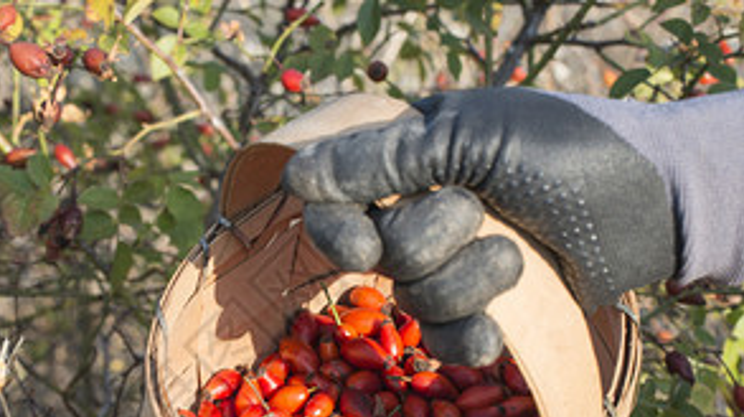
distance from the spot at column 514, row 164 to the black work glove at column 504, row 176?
6 millimetres

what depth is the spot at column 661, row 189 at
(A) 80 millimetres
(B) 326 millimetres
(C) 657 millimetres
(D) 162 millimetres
C

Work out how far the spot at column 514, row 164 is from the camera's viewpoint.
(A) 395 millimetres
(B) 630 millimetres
B

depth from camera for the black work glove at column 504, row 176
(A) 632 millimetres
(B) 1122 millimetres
A

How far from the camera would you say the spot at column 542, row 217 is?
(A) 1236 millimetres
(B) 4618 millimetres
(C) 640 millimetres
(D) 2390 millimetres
C

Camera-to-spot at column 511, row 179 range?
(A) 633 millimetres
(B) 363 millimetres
A

